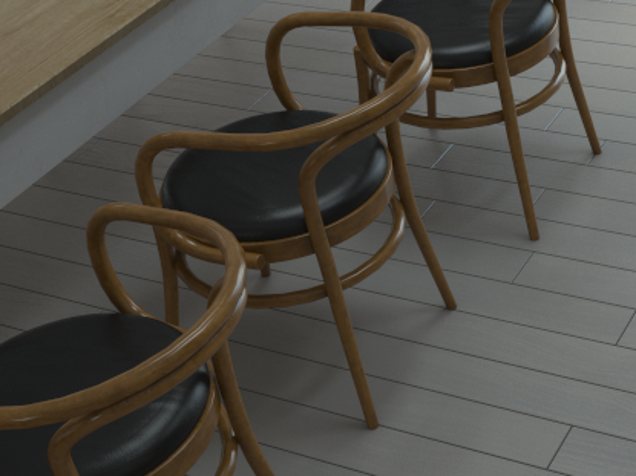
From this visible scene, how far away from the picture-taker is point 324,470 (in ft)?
8.95

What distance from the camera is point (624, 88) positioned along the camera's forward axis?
12.4 feet

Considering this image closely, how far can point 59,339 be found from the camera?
2.41 metres

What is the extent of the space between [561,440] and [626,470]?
154 millimetres

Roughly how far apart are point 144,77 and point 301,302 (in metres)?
0.58

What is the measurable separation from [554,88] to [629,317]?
0.61 metres

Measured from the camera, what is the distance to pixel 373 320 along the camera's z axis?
3.10 metres

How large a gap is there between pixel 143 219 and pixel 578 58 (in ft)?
6.63

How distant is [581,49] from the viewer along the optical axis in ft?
13.1

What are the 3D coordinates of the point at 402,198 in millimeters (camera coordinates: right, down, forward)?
(180, -85, 2897)

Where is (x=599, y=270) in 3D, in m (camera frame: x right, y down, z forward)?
(0.65, 0.08, 3.10)

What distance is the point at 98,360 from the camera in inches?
92.1

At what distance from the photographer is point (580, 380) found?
281 cm

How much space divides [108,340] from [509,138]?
1.18 metres

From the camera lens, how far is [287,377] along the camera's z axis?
9.80 feet

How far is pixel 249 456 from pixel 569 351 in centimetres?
83

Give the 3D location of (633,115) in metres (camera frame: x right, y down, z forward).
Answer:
(0.86, -0.34, 3.64)

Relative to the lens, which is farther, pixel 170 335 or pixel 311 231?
pixel 311 231

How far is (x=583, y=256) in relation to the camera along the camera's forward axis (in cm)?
316
